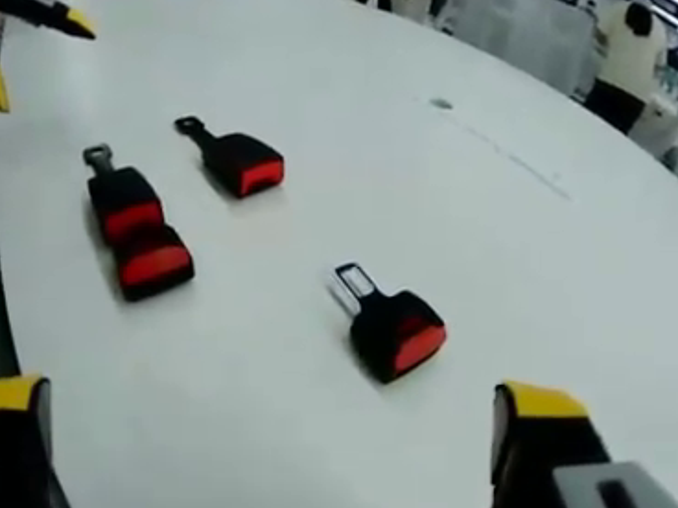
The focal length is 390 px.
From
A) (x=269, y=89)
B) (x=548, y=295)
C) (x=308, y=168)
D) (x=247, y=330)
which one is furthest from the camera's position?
(x=269, y=89)

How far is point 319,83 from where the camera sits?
0.54m

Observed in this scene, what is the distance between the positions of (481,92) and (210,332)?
0.69 m

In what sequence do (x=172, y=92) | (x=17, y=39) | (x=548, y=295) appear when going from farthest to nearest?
1. (x=17, y=39)
2. (x=172, y=92)
3. (x=548, y=295)

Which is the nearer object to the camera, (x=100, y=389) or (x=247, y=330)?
(x=100, y=389)

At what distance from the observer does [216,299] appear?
0.25 meters

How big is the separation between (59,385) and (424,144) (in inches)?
17.67

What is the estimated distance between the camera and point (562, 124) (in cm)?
69.4

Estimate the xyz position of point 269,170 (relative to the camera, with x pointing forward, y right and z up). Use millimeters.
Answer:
(327, -59, 72)

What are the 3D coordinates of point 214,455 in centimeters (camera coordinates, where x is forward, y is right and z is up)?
(18.0, -6.0, -10.9)

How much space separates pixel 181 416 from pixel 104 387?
0.162 feet

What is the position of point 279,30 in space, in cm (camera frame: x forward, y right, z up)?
(74.1, -11.2, 48.4)

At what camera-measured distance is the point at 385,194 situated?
0.37 meters

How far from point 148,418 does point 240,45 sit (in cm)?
65.9

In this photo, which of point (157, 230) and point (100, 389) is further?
point (157, 230)

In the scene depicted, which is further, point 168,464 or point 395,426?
point 395,426

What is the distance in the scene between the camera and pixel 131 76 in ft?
1.54

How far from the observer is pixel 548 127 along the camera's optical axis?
2.122 feet

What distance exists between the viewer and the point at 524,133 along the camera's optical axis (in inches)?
23.15

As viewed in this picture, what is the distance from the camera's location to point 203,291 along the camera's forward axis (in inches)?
9.90

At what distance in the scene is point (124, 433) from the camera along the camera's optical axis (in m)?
0.17

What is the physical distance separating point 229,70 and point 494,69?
710mm

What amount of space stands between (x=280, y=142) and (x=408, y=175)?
14.0 centimetres
